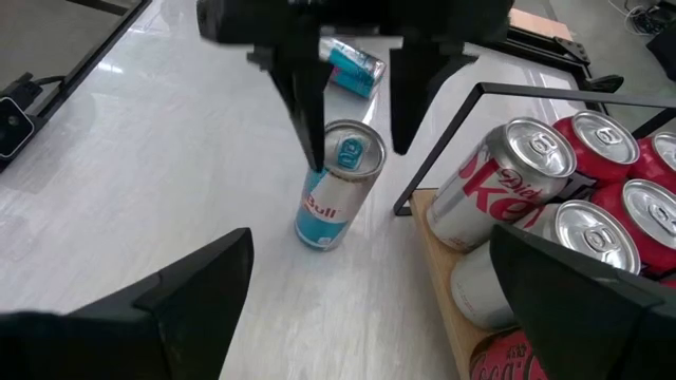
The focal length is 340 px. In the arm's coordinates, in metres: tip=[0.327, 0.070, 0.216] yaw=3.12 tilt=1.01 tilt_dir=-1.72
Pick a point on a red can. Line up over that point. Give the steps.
Red can: pixel (639, 202)
Where the gripper would land: (296, 365)
Gap right in the picture ≈ 0.210 m
Gap up in the picture ≈ 0.081 m
Picture right, in the arm's axes = (cos(yaw), sin(yaw)) = (cos(3.12), sin(3.12)) = (-1.000, 0.022)
Picture up, in the arm's axes = (-sin(yaw), cos(yaw)) = (-0.022, -1.000)
Move = gap right × picture right + gap up × picture up = 0.210 × (-1.000, 0.022) + 0.081 × (-0.022, -1.000) = (-0.212, -0.076) m
New position = tip + move = (0.327, 0.070) + (-0.212, -0.076) = (0.115, -0.006) m
Distance to move = √((-0.212)² + (-0.076)²) = 0.225 m
Already lined up (within 0.02 m)? 0.225 ≥ 0.02, so no
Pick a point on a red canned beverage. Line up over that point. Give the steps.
Red canned beverage: pixel (604, 144)
Where the gripper would land: (296, 365)
Gap right in the picture ≈ 0.206 m
Gap up in the picture ≈ 0.131 m
Picture right, in the arm's axes = (cos(yaw), sin(yaw)) = (cos(3.12), sin(3.12)) = (-1.000, 0.022)
Picture up, in the arm's axes = (-sin(yaw), cos(yaw)) = (-0.022, -1.000)
Move = gap right × picture right + gap up × picture up = 0.206 × (-1.000, 0.022) + 0.131 × (-0.022, -1.000) = (-0.209, -0.126) m
New position = tip + move = (0.327, 0.070) + (-0.209, -0.126) = (0.118, -0.056) m
Distance to move = √((-0.209)² + (-0.126)²) = 0.244 m
Already lined up (within 0.02 m)? 0.244 ≥ 0.02, so no
